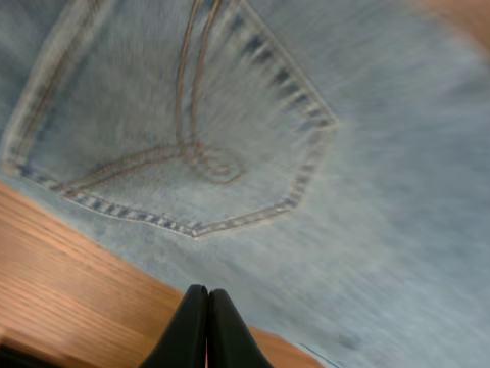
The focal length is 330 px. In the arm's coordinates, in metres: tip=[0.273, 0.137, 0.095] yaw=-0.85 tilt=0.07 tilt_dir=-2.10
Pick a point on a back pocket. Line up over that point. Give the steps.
Back pocket: at (178, 143)
Where the gripper would land: (204, 149)
Gap right in the image ≈ -0.014 m
Gap up in the image ≈ 0.003 m
Image right, in the arm's axes = (cos(yaw), sin(yaw)) = (cos(-0.85), sin(-0.85)) = (0.660, -0.751)
Image up, in the arm's axes = (-sin(yaw), cos(yaw)) = (0.751, 0.660)
Move = gap right × image right + gap up × image up = -0.014 × (0.660, -0.751) + 0.003 × (0.751, 0.660) = (-0.007, 0.012) m
Goal = tip + move = (0.273, 0.137) + (-0.007, 0.012) = (0.266, 0.149) m
Length of the move = √((-0.007)² + 0.012²) = 0.014 m
Lined up to begin with (within 0.02 m)? 0.014 < 0.02, so yes
